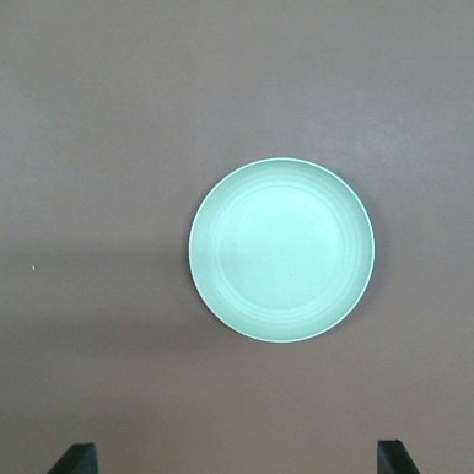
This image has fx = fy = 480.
[INFO] the green plate measured width (millimetres): 227
[INFO] the green plate observed depth (millimetres): 590
